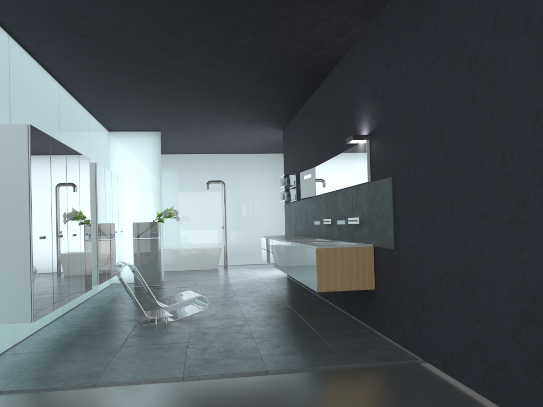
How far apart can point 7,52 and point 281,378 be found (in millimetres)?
4965

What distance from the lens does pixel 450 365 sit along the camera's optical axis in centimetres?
406

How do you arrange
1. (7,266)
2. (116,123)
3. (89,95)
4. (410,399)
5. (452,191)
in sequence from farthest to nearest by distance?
(116,123) > (89,95) > (7,266) > (452,191) > (410,399)

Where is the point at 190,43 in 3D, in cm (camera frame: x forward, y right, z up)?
(621, -108, 225)

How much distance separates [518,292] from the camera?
316 cm

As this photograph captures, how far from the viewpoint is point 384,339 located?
215 inches

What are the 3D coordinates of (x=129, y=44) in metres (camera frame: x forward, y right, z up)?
(6.17, -1.87, 2.22)

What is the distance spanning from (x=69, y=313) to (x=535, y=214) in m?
7.02

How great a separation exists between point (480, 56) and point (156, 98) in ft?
21.5

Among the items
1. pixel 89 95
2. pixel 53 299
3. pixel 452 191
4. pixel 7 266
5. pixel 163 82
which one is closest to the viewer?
pixel 452 191

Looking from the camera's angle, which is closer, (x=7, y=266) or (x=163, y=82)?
(x=7, y=266)

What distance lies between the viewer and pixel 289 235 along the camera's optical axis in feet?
35.9

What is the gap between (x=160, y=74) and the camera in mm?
7431

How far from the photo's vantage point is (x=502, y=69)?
10.7 ft

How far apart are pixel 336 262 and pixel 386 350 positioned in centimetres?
122

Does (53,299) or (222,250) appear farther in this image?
(222,250)

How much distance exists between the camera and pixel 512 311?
10.6 feet

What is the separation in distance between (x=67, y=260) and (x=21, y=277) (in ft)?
4.41

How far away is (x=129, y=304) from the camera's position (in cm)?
840

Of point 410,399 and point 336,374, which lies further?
point 336,374

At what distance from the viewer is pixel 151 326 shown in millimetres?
6535

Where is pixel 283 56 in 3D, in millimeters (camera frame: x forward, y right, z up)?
(6788, 172, 2272)

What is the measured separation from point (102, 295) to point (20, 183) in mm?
4919
